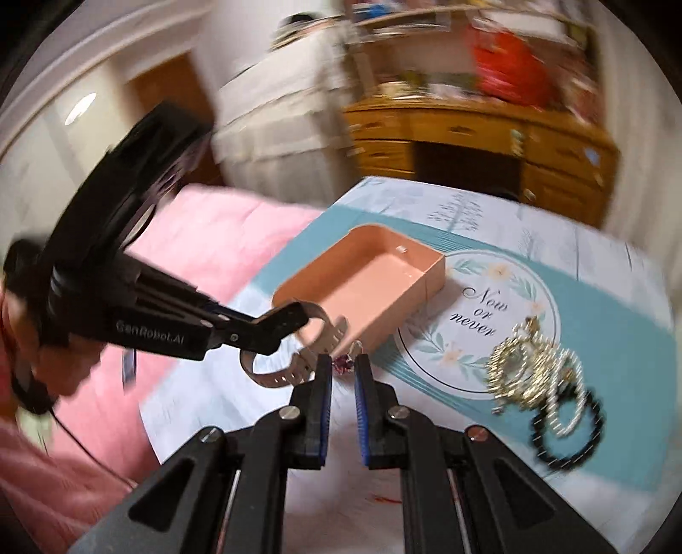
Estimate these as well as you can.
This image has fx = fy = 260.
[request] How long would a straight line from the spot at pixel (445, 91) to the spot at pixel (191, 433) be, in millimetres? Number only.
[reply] 1383
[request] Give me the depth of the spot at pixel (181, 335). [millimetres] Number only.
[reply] 97
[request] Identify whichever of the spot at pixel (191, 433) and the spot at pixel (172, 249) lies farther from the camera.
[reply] spot at pixel (172, 249)
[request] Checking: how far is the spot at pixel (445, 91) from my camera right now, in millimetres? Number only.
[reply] 836
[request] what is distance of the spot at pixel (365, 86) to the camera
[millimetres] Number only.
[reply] 1092
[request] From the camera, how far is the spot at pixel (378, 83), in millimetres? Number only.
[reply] 1069
